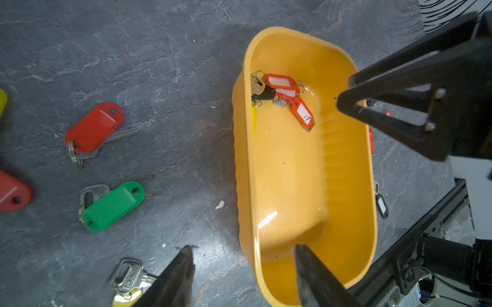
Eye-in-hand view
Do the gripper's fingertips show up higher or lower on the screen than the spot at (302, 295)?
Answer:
Higher
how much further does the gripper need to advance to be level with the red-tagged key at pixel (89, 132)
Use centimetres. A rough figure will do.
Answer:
8 centimetres
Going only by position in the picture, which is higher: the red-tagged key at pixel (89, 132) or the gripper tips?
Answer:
The red-tagged key at pixel (89, 132)
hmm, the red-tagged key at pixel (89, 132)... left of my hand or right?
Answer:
Left
